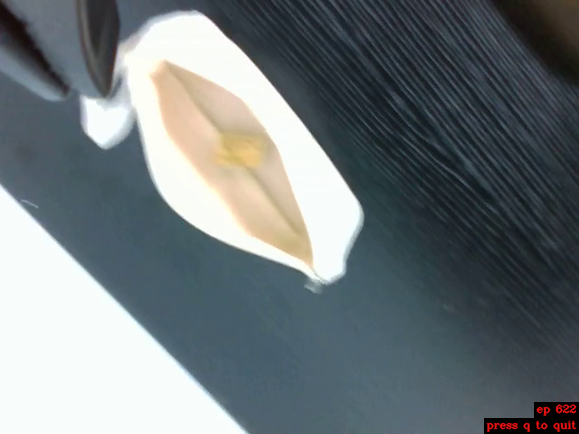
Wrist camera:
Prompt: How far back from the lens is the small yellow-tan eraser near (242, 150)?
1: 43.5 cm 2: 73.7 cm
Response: 1

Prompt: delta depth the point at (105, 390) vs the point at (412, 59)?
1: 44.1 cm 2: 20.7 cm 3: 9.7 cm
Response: 3

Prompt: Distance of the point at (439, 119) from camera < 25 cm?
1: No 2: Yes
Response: 1

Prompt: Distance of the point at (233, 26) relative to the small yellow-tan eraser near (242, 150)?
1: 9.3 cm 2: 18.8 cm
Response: 1

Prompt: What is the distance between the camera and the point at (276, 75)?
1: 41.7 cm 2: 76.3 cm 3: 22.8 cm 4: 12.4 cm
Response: 1

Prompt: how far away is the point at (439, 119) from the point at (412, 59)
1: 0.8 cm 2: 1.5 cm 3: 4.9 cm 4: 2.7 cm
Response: 3

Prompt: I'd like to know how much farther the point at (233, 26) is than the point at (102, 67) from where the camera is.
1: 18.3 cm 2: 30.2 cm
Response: 2

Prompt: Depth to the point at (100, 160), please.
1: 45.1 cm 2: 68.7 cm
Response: 1

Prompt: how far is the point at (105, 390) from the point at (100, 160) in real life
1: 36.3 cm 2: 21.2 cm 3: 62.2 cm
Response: 2

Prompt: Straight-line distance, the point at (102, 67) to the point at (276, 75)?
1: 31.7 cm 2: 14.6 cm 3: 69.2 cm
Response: 1

